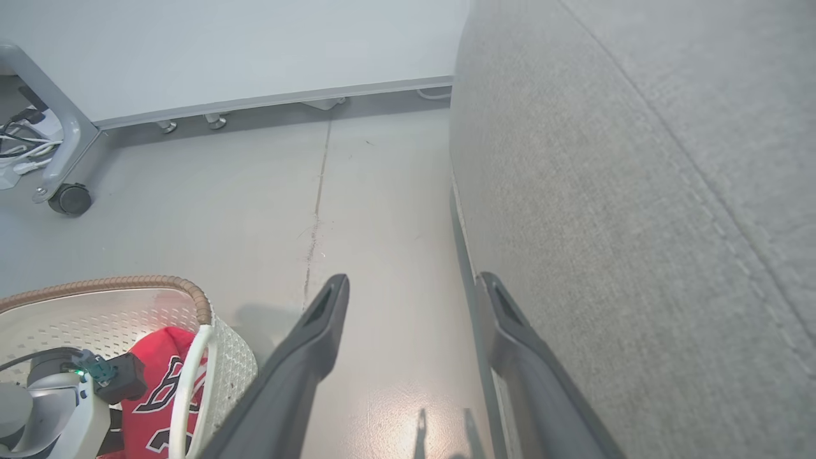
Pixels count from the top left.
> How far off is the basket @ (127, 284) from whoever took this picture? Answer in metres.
0.29
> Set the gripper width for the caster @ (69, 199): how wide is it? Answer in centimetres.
6
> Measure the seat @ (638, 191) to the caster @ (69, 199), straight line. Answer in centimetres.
81
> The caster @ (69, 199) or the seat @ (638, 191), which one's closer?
seat
